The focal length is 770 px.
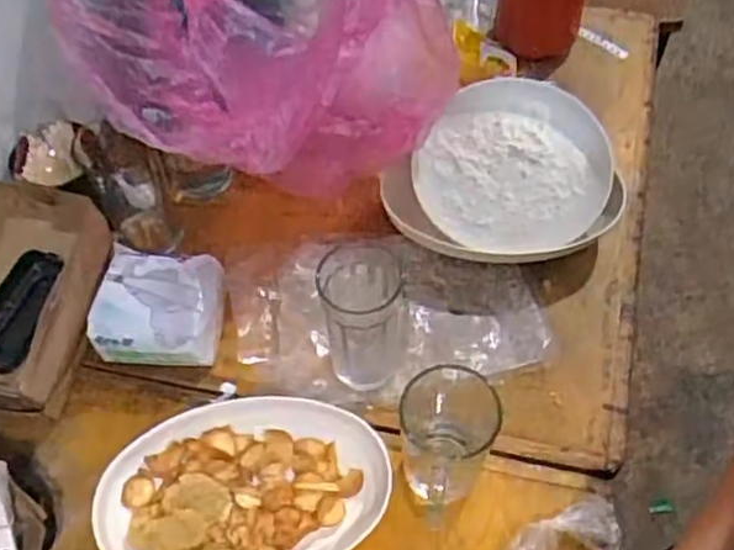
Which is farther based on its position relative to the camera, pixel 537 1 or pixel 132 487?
pixel 537 1

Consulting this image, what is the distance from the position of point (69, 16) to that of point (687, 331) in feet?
4.20

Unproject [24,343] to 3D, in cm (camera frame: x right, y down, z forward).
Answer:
(-30.0, 6.1, 67.1)

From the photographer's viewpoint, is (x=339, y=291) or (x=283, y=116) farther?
(x=339, y=291)

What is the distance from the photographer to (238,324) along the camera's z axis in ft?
2.30

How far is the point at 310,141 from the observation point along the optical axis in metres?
0.69

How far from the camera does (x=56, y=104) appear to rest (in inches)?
31.26

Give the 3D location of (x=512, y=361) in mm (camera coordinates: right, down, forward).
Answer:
(132, 80, 693)

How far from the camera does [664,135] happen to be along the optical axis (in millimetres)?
1748

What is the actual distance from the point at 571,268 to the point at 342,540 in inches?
13.43

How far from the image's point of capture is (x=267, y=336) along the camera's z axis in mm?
703

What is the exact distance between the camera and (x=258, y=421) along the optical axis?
2.118 ft

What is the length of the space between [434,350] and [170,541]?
11.26 inches

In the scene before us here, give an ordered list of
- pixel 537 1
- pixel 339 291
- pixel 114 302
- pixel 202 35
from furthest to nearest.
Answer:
pixel 537 1 → pixel 339 291 → pixel 114 302 → pixel 202 35

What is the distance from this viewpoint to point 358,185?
0.77 m

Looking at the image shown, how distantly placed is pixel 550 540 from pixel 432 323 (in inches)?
9.04

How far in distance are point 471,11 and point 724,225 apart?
1034 mm

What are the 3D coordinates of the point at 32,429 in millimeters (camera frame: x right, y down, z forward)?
(-293, 136, 664)

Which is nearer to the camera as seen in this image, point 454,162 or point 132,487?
point 132,487

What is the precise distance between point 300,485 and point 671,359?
3.521 feet

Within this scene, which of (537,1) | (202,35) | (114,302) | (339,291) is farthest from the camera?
(537,1)

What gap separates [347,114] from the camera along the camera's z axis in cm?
69.0

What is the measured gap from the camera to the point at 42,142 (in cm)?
73.1
